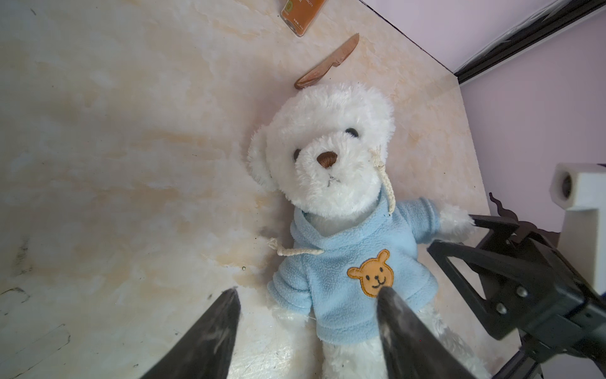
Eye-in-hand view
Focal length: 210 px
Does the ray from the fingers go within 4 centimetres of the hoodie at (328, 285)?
No.
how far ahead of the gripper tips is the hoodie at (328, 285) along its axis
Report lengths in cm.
6.6
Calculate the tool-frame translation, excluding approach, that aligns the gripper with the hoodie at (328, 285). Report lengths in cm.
2.1 right and 7.3 down
